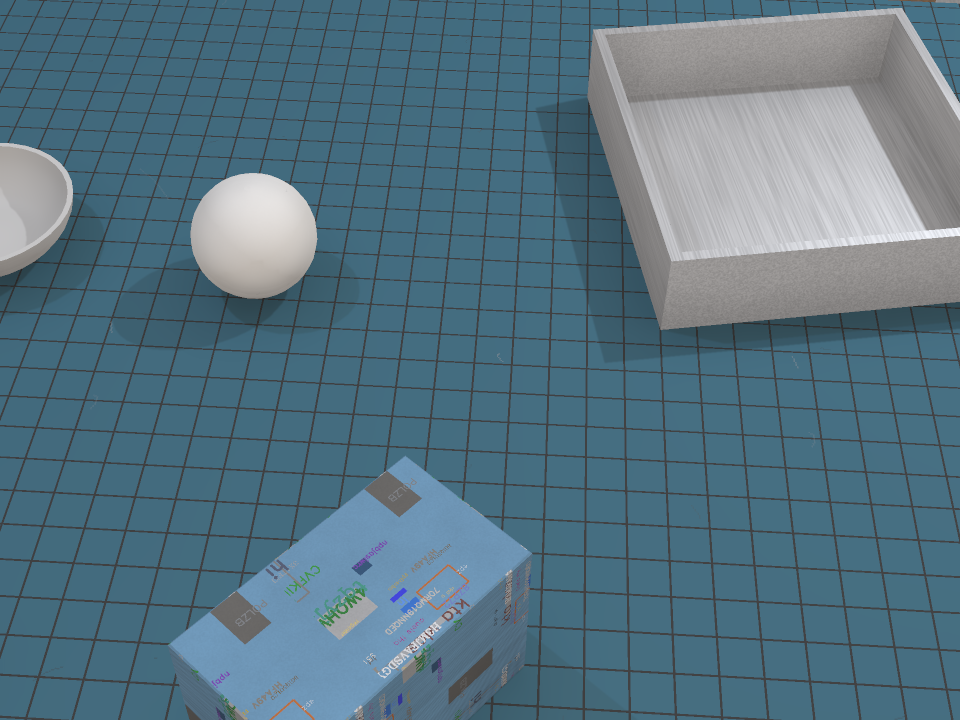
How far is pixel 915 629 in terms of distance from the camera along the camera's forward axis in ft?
2.032

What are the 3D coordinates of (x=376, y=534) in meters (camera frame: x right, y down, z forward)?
(-0.041, 0.069, 0.545)

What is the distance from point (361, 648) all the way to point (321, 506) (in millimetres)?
158

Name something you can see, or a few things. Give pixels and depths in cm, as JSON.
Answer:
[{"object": "bin", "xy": [782, 164], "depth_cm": 83.3}]

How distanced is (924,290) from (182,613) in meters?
0.423

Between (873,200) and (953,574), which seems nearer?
(953,574)

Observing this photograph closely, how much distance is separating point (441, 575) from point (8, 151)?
418mm

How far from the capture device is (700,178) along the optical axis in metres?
0.823

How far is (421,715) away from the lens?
1.781 ft

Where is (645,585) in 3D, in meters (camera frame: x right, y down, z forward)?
(0.076, 0.103, 0.633)

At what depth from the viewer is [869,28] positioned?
86.4cm

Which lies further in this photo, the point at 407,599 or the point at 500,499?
the point at 500,499

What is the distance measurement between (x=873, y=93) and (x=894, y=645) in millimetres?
405

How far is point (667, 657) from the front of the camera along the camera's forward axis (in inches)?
23.94

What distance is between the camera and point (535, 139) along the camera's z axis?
2.791 ft

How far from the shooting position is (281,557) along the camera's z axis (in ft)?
1.762

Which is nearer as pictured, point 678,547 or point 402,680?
point 402,680

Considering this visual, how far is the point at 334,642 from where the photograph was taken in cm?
51.2
